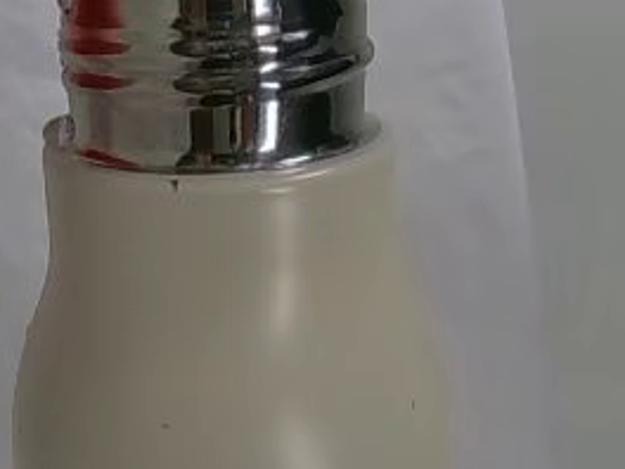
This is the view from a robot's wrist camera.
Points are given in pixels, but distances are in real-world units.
Q: Tell me how far it is between the spot at <529, 403> and the spot at <548, 72>.
A: 14.4 inches
Q: Tell me how far it is between the spot at <95, 209> and the spot at <195, 36>.
A: 1.0 inches
Q: Tell me how far it is between the spot at <17, 138> and the spot at <226, 93>.
A: 18.1 inches
Q: how much further back is the spot at <17, 138> compared to the spot at <226, 93>
A: 16.9 inches
Q: Is the spot at <548, 72> or is the spot at <195, 36> the farther one from the camera?
A: the spot at <548, 72>
Q: depth from camera for the spot at <529, 403>
A: 20.8 inches
Q: quick q: the spot at <536, 176> farther from cam than the spot at <95, 209>?
A: yes
